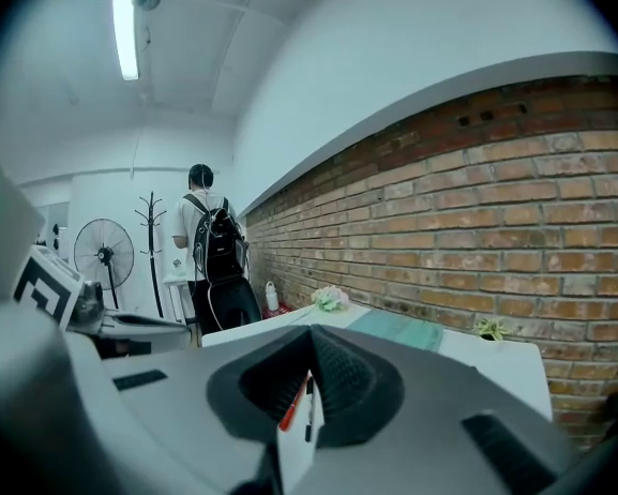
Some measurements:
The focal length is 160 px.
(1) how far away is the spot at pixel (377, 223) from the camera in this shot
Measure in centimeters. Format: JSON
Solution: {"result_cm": 58.7}
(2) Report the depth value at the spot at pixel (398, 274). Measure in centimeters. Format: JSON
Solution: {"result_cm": 52.5}
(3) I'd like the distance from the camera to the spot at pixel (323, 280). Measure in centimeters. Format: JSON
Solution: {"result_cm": 86.4}
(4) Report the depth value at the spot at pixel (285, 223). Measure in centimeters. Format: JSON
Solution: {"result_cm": 119.4}
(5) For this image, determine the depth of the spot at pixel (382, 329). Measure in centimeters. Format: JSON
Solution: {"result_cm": 40.6}
